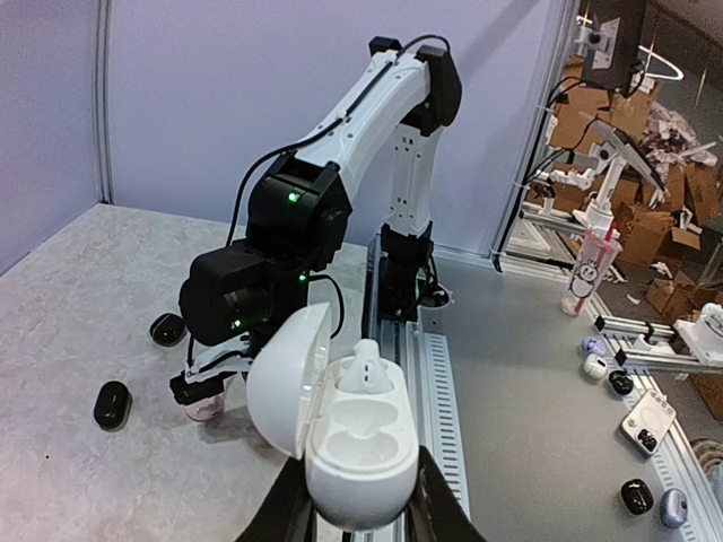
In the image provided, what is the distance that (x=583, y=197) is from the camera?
49.98 inches

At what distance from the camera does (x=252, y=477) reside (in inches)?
14.22

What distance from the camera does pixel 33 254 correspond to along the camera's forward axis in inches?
23.46

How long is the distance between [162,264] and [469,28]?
0.759 metres

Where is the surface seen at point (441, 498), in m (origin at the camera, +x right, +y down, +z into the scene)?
(0.017, 0.048, 0.068)

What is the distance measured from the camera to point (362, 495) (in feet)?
0.208

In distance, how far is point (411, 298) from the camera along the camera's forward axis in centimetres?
66.3

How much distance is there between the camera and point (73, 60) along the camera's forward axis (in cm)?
61.6

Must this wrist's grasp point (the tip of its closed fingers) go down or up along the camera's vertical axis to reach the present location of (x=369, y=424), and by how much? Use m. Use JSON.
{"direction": "up", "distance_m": 0.018}

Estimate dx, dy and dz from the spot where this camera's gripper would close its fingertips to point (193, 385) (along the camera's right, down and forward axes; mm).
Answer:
(-160, 64, 245)

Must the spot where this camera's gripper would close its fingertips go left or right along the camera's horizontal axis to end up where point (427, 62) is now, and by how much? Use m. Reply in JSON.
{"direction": "right", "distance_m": 0.074}

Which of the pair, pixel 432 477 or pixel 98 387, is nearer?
pixel 432 477

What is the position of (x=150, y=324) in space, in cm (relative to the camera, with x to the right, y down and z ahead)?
(-31.7, 9.0, 52.4)

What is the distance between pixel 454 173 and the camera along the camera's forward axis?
812mm

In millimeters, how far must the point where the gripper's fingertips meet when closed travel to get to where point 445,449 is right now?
396

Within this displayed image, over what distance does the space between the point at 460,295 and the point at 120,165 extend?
2.923ft

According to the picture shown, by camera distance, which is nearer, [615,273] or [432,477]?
[432,477]

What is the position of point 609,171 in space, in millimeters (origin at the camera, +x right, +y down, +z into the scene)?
(892, -336, 1141)

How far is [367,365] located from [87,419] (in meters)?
0.453

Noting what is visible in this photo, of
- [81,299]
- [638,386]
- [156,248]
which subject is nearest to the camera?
[81,299]

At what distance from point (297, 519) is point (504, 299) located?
2.497ft

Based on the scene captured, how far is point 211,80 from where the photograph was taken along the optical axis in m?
0.739

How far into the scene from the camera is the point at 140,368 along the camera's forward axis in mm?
451

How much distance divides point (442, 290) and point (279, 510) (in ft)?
2.264

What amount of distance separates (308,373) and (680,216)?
16.168 feet

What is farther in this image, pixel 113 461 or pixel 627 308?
pixel 627 308

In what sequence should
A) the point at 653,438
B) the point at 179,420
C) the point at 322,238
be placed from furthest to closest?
the point at 653,438, the point at 179,420, the point at 322,238
